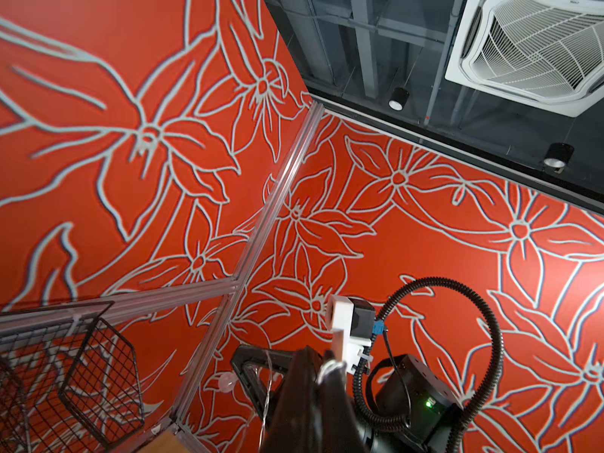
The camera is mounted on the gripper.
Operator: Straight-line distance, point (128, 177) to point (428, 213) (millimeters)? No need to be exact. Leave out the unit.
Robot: 618
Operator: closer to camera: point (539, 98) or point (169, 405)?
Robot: point (169, 405)
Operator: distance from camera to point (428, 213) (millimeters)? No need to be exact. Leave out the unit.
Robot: 620
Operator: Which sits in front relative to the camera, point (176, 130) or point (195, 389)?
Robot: point (176, 130)
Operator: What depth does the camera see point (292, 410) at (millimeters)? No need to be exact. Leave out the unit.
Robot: 69
